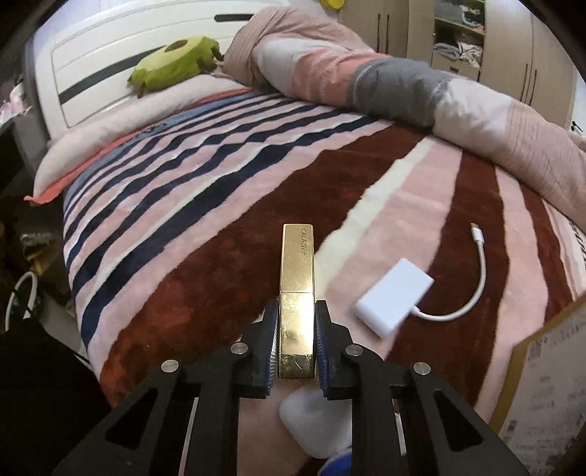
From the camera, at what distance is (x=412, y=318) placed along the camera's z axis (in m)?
0.122

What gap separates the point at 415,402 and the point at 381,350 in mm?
64

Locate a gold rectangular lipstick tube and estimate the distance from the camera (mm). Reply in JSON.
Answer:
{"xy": [296, 289], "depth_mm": 118}

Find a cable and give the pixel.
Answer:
[394, 302]

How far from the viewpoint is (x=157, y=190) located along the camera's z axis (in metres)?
0.236

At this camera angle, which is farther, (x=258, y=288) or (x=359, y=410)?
(x=258, y=288)

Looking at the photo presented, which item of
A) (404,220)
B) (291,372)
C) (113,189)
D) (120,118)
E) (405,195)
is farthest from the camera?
(120,118)

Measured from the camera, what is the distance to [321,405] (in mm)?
96

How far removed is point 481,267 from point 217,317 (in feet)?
0.662

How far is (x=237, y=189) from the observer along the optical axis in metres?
0.216

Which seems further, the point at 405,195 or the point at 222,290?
the point at 405,195

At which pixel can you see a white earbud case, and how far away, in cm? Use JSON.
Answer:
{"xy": [311, 421], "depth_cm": 9.1}

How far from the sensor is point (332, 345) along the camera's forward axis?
0.082 m

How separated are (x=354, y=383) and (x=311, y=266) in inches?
2.92

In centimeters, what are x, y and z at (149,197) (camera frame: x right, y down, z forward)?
(-17.3, -6.3, 22.8)

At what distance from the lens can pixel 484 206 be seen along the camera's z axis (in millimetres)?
186

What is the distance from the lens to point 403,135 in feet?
1.076

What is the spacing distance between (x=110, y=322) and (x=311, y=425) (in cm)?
16.5

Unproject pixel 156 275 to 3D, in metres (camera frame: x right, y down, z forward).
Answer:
(-0.108, 0.020, 0.155)

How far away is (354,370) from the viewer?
6.9 cm

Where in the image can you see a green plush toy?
(173, 64)
